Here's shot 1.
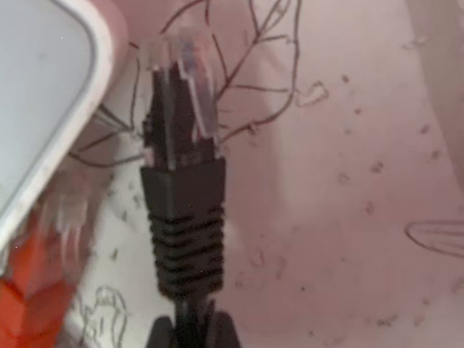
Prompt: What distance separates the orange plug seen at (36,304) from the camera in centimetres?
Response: From the look of it, the orange plug seen at (36,304) is 9.8 cm from the camera.

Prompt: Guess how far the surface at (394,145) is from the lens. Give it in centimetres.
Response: From where the picture was taken, the surface at (394,145) is about 10.8 cm away.

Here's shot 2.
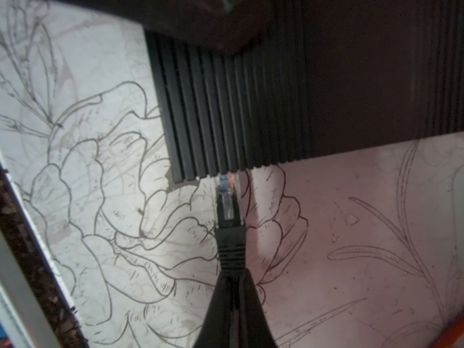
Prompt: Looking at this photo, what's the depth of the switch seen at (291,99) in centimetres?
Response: From where the picture was taken, the switch seen at (291,99) is about 6.6 cm away.

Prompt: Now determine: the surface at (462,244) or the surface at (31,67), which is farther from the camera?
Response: Checking the surface at (462,244) against the surface at (31,67), the farther from the camera turns out to be the surface at (462,244).

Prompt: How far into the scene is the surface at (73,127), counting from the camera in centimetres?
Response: Looking through the camera, the surface at (73,127) is about 8.6 cm away.

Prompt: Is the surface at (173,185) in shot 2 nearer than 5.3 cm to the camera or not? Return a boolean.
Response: false

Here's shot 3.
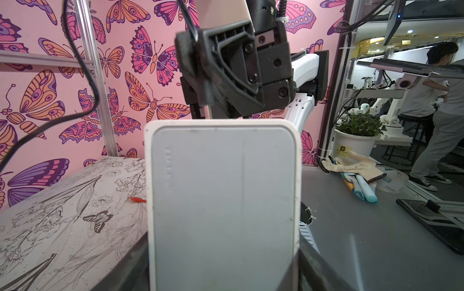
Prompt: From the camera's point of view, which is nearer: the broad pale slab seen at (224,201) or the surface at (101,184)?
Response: Between the broad pale slab seen at (224,201) and the surface at (101,184), the lens is nearest to the broad pale slab seen at (224,201).

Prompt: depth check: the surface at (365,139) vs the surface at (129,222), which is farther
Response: Depth comparison of the surface at (365,139) and the surface at (129,222): the farther is the surface at (365,139).

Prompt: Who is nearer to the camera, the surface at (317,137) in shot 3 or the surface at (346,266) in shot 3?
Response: For the surface at (317,137) in shot 3 versus the surface at (346,266) in shot 3, closer to the camera is the surface at (346,266) in shot 3.

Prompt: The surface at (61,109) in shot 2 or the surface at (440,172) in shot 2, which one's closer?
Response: For the surface at (440,172) in shot 2 versus the surface at (61,109) in shot 2, closer to the camera is the surface at (61,109) in shot 2.

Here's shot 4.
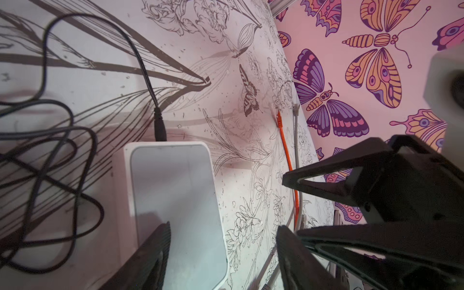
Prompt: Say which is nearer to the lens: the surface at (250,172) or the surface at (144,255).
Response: Comparing how far the surface at (250,172) and the surface at (144,255) are from the camera, the nearer is the surface at (144,255).

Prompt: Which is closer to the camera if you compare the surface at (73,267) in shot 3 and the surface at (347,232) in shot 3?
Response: Between the surface at (73,267) in shot 3 and the surface at (347,232) in shot 3, the one more in the foreground is the surface at (73,267) in shot 3.

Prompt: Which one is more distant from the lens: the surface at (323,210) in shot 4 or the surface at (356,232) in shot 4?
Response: Comparing how far the surface at (323,210) in shot 4 and the surface at (356,232) in shot 4 are from the camera, the farther is the surface at (323,210) in shot 4.

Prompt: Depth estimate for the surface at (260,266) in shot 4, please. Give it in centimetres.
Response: The distance from the camera to the surface at (260,266) in shot 4 comes out to 19.5 cm.

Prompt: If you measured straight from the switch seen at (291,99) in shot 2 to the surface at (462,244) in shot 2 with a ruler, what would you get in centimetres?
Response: The segment joining the switch seen at (291,99) in shot 2 and the surface at (462,244) in shot 2 has a length of 14.6 cm.

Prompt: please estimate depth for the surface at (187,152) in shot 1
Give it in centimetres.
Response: Relative to the camera, the surface at (187,152) in shot 1 sits at a depth of 8.4 cm.

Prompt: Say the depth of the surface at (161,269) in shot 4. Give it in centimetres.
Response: From the lens, the surface at (161,269) in shot 4 is about 8.3 cm away.

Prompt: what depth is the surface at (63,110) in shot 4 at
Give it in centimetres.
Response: Relative to the camera, the surface at (63,110) in shot 4 sits at a depth of 9.4 cm.

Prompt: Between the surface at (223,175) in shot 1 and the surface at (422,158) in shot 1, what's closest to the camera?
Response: Of the surface at (223,175) in shot 1 and the surface at (422,158) in shot 1, the lower depth value goes to the surface at (223,175) in shot 1.

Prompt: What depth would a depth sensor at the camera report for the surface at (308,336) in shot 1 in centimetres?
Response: The surface at (308,336) in shot 1 lies at roughly 12.1 cm from the camera.

